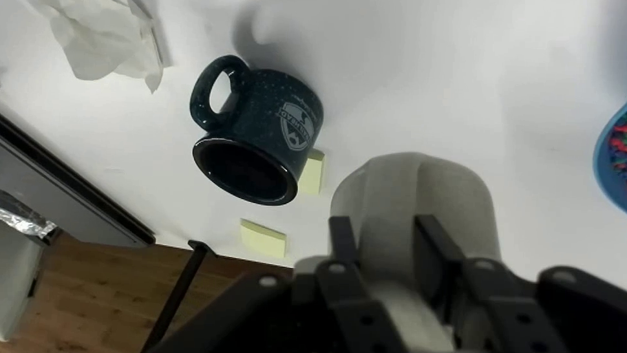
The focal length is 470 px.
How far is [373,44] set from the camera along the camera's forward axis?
0.384 metres

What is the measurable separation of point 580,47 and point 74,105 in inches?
23.04

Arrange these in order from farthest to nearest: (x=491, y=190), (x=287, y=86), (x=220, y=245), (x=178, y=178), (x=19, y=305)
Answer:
(x=19, y=305) > (x=220, y=245) > (x=178, y=178) > (x=491, y=190) > (x=287, y=86)

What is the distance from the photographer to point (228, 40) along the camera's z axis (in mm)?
433

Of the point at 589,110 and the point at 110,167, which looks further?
the point at 110,167

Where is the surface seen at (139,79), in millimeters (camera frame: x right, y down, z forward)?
(-196, -108, 530)

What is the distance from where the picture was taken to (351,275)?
12.4cm

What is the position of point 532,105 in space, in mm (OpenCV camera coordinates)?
(175, -56, 384)

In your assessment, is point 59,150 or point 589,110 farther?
point 59,150

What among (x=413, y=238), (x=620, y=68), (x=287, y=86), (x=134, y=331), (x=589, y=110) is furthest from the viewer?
(x=134, y=331)

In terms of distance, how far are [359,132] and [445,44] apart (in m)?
0.145

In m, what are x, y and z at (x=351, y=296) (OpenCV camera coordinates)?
(0.009, 0.029, 0.113)

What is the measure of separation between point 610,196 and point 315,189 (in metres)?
0.324

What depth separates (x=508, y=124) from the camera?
1.343 ft

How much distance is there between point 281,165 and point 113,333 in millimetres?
2168

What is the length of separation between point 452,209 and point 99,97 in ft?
1.741

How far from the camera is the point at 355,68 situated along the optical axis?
412 millimetres

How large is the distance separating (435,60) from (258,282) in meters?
0.306

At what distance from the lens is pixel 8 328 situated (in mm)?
1531

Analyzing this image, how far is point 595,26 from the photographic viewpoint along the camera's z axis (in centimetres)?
31.4

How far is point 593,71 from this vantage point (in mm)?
341

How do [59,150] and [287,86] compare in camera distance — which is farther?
[59,150]

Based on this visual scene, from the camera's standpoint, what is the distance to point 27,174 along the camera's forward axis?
834 millimetres
